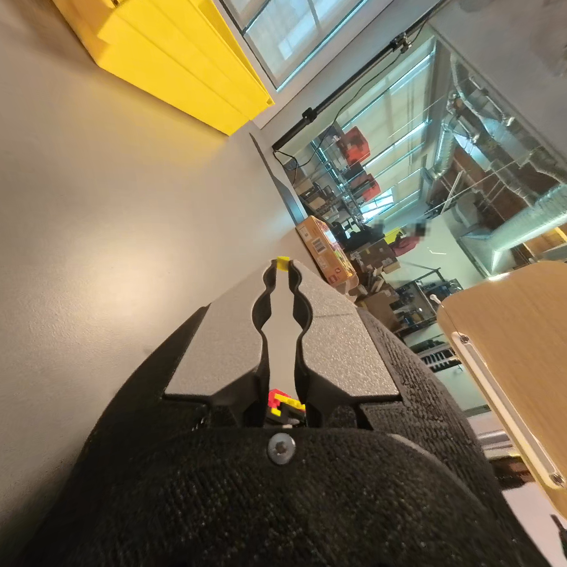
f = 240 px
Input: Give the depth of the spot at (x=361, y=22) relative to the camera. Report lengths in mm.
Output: 2685 mm
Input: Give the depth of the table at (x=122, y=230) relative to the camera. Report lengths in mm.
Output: 160 mm
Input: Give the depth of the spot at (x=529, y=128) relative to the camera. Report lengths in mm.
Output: 2180 mm
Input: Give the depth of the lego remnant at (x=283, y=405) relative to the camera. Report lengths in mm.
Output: 172 mm
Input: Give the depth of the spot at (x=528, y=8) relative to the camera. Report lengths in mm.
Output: 2173 mm
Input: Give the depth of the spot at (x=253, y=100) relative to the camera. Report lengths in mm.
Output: 391 mm
